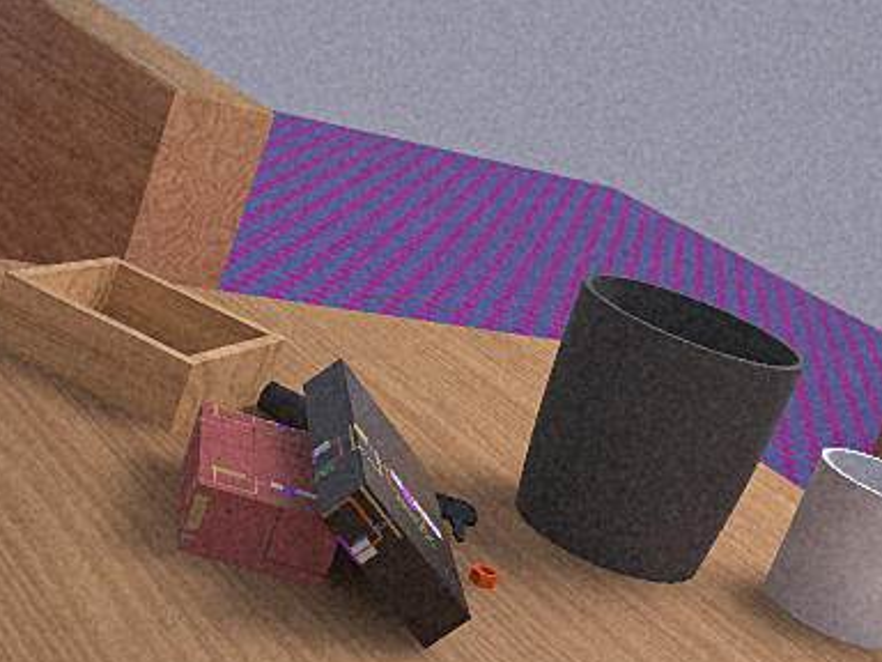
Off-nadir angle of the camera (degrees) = 76°
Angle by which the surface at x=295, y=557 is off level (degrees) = 90°
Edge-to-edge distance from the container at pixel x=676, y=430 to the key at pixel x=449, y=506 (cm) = 3.4cm
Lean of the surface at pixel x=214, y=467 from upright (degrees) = 90°
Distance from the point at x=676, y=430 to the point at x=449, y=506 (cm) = 12.5cm
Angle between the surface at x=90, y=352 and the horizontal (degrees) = 90°
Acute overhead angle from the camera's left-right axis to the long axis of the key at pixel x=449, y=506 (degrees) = 84°
